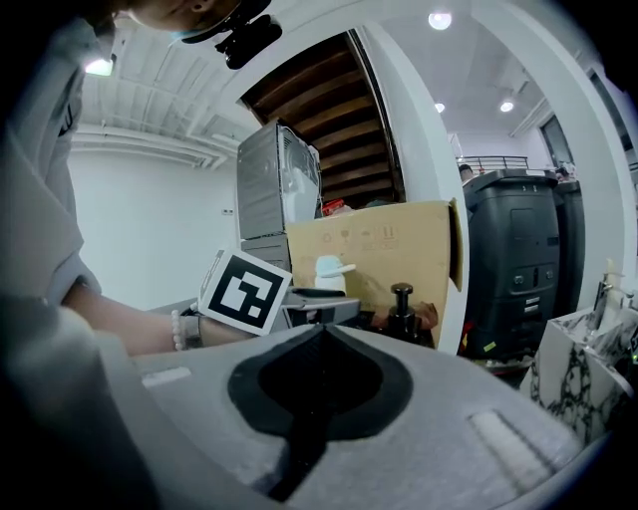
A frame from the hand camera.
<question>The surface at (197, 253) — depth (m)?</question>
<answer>1.93 m</answer>
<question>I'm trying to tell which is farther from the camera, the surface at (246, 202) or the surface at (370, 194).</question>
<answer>the surface at (370, 194)</answer>
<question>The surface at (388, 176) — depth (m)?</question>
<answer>1.99 m</answer>
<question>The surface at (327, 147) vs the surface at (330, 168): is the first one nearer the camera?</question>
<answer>yes</answer>
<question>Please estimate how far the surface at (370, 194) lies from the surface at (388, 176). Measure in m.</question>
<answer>0.41 m</answer>
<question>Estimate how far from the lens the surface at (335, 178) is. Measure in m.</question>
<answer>2.16 m</answer>
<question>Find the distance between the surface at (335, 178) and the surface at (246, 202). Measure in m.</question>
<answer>1.54 m</answer>
